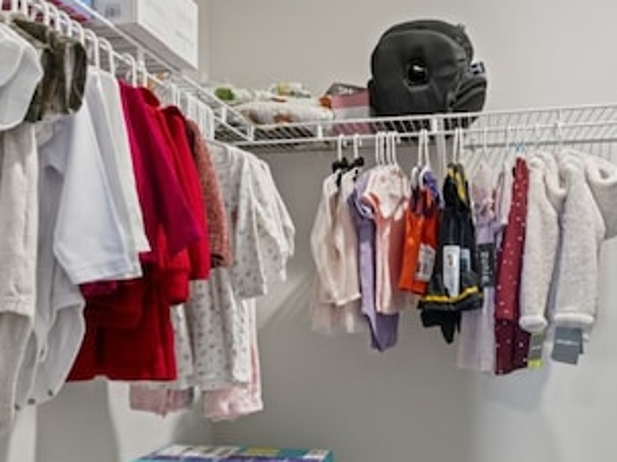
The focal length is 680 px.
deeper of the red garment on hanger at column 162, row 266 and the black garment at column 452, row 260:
black garment
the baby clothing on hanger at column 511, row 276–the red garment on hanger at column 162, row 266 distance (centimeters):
76
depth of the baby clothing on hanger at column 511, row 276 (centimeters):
146
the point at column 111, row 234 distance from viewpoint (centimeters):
88
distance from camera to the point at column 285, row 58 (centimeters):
195
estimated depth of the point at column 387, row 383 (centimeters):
188
